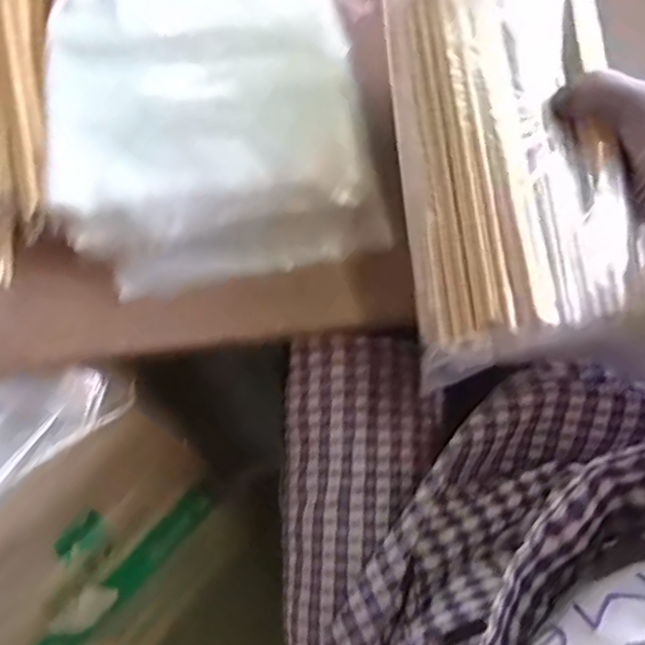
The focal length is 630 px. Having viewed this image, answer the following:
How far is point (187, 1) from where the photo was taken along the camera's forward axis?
1.605ft

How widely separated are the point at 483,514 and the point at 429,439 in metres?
0.067

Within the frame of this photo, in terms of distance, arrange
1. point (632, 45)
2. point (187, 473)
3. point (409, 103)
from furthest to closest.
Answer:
point (632, 45)
point (187, 473)
point (409, 103)

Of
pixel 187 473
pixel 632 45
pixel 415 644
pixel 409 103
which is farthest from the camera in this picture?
pixel 632 45

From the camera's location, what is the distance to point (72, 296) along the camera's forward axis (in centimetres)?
44.2

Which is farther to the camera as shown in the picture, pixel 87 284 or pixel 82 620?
pixel 82 620

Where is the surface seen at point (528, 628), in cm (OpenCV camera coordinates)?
(9.1, 13.6, 27.0)

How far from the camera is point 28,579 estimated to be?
0.511 meters

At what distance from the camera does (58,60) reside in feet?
1.542

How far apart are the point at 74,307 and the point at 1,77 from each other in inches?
6.92

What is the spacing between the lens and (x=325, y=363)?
1.507 ft

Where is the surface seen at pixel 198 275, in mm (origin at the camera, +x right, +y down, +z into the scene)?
(-89, -32, 448)

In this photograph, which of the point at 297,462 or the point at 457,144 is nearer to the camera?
the point at 457,144

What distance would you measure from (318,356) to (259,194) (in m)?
0.123

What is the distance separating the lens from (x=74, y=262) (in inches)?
17.47

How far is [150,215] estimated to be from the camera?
1.434ft

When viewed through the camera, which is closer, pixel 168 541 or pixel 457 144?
pixel 457 144

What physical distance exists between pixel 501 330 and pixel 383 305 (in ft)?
0.340

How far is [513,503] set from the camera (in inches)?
17.13

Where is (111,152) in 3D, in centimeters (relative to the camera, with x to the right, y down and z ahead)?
(-14.5, -11.5, 43.6)

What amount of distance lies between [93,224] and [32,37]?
16.6 centimetres

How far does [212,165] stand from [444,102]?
157 millimetres

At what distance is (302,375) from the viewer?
1.538ft
